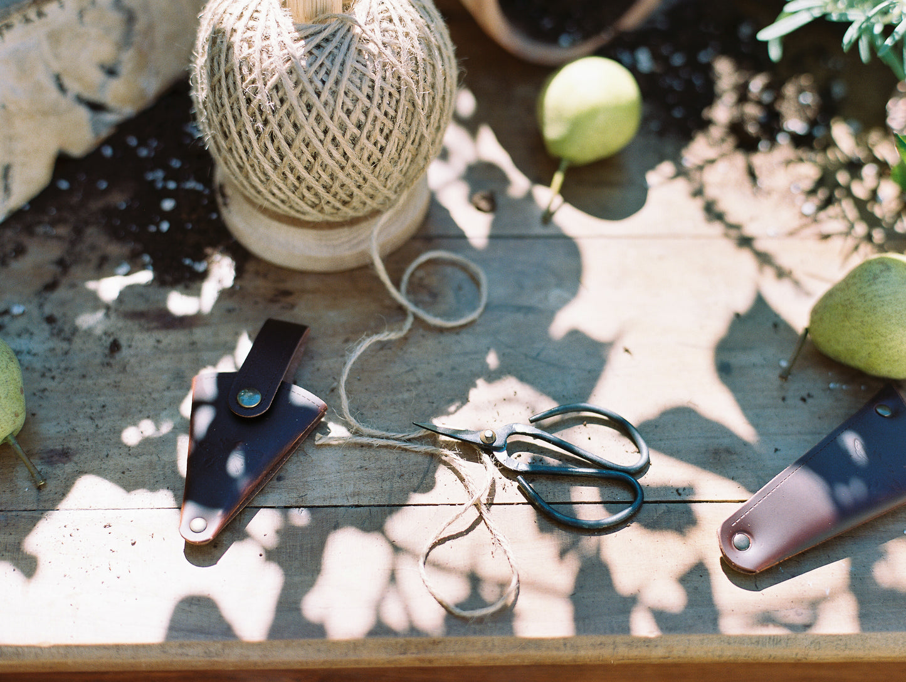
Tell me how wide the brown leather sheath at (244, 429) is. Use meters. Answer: 0.049 meters.
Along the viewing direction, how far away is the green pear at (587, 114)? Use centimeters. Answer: 49.4 centimeters.
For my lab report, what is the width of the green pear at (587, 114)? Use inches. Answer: 2.1 inches.
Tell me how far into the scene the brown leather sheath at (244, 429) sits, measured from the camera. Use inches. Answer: 16.6 inches.
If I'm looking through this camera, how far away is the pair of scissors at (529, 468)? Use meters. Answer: 0.423 meters.
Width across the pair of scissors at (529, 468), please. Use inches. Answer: 2.0 inches.
